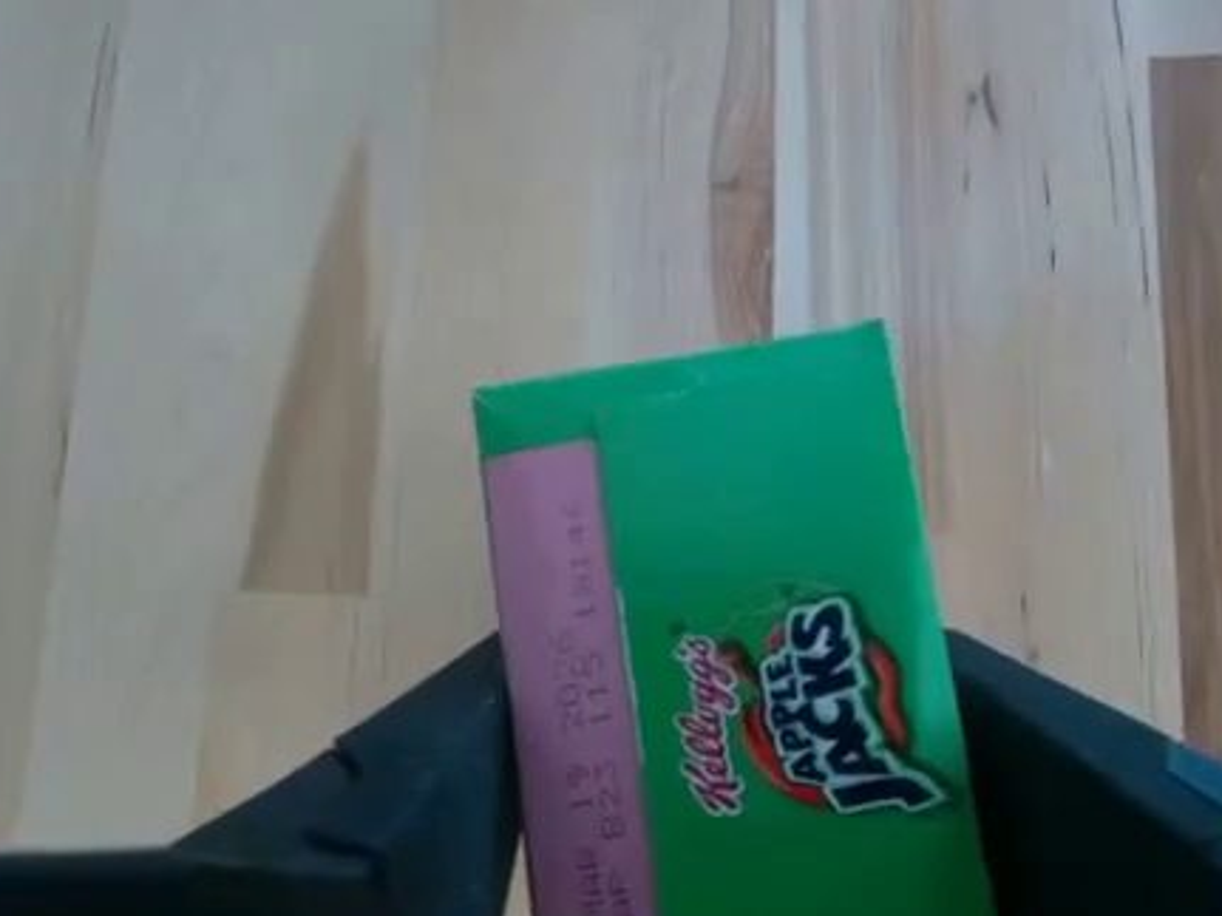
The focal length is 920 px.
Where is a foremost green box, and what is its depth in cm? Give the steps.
Pixel: (820, 911)
Opposite edges: (520, 740), (948, 668)
Apparent span = sqrt((948 - 520)^2 + (740 - 668)^2) = 434 px
True span: about 3.9 cm
Distance from the camera = focal length * true span / apparent span = 920 * 3.9 / 434 = 8.3 cm
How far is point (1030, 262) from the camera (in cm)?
21.1
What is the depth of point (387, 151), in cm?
23.1
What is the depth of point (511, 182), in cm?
22.7
